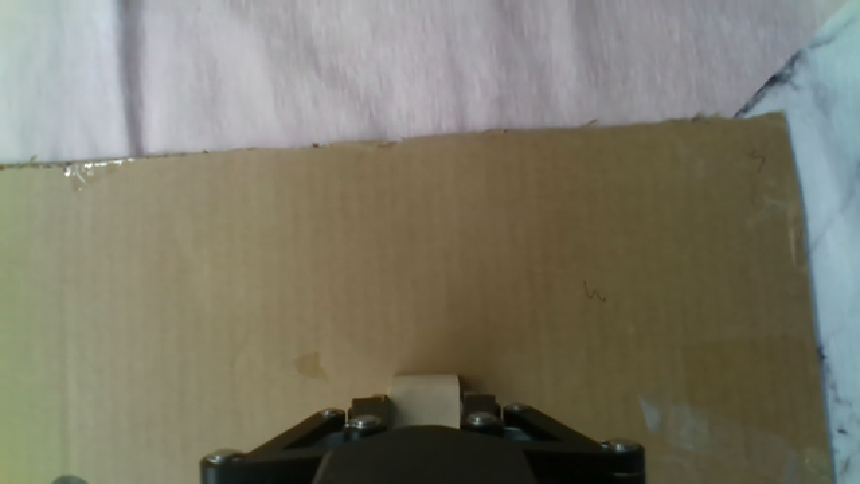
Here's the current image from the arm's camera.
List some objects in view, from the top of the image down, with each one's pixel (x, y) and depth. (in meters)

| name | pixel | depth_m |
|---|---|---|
| white cloth | [79, 78] | 0.300 |
| brown cardboard sheet | [647, 284] | 0.291 |

